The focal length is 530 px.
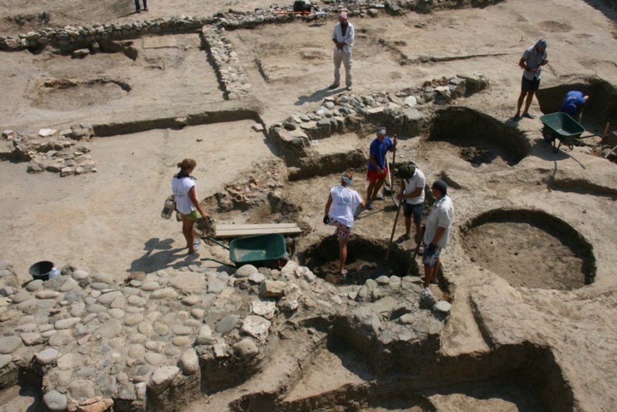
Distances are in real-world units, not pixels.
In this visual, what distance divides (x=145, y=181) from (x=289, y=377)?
5223 millimetres

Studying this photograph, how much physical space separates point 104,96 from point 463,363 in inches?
444

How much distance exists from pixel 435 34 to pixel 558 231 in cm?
911

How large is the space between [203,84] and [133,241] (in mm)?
6114

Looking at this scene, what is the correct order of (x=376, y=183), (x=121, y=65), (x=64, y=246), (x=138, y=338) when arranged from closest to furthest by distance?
1. (x=138, y=338)
2. (x=64, y=246)
3. (x=376, y=183)
4. (x=121, y=65)

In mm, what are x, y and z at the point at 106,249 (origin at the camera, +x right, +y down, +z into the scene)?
(-3162, 671, 8328)

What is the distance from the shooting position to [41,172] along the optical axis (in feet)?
32.9

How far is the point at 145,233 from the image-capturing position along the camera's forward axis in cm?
866

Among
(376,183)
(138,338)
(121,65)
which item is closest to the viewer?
(138,338)

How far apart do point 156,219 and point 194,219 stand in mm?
1304

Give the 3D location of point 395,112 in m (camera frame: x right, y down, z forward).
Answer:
(1.87, -2.02, 11.48)

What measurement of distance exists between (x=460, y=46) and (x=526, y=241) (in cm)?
829

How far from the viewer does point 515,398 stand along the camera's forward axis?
21.7 feet

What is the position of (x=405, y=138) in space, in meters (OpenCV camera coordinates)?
(2.10, -1.45, 11.50)

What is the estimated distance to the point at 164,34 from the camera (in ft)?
54.2

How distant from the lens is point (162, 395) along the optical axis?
5574 millimetres

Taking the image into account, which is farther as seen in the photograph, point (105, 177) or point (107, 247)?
point (105, 177)

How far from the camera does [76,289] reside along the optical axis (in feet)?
21.7

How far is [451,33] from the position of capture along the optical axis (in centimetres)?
1633

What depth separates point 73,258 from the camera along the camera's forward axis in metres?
8.11

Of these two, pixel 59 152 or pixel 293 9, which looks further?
pixel 293 9

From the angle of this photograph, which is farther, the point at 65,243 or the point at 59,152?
the point at 59,152

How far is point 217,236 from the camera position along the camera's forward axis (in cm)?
855
